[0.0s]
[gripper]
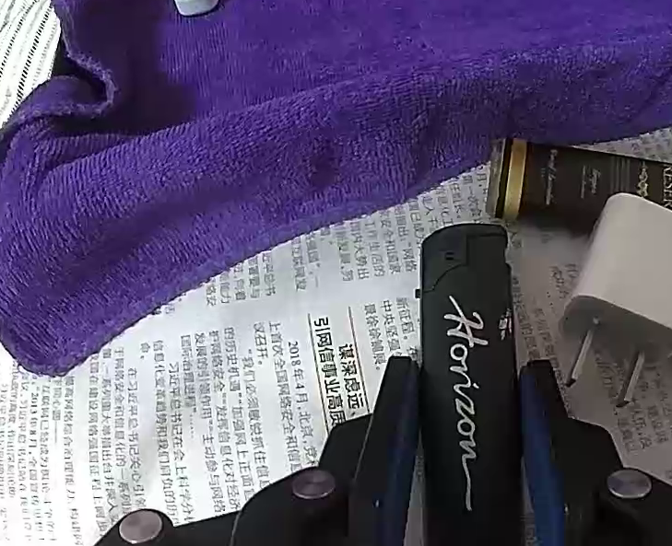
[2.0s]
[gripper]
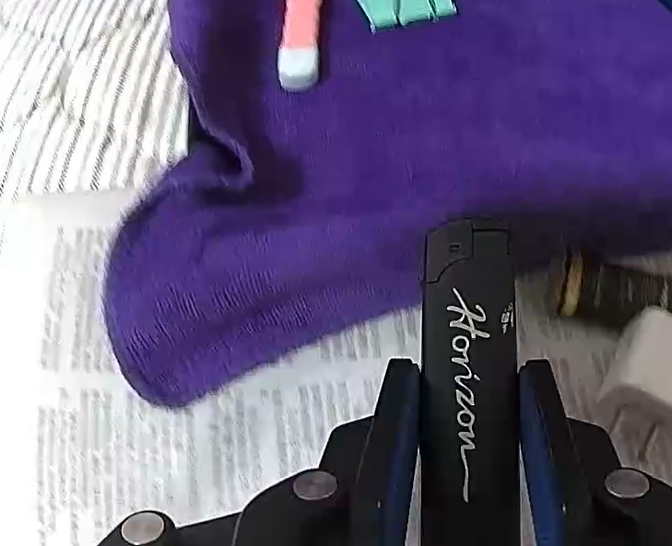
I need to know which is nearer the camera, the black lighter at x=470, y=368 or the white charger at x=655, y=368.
The black lighter

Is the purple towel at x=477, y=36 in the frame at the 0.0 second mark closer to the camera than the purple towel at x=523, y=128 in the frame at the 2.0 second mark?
Yep

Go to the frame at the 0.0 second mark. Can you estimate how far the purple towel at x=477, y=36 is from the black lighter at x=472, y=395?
About 4 in

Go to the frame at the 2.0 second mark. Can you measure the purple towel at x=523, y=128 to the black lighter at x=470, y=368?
About 5 in

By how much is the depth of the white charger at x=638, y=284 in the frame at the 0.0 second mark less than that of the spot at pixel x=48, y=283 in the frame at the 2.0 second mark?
3 in

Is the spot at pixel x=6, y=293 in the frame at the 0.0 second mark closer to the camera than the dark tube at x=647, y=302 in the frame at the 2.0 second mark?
Yep

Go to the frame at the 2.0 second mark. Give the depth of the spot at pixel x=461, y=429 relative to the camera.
About 4 in

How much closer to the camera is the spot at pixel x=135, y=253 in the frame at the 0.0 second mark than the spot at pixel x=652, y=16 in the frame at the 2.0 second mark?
4 in

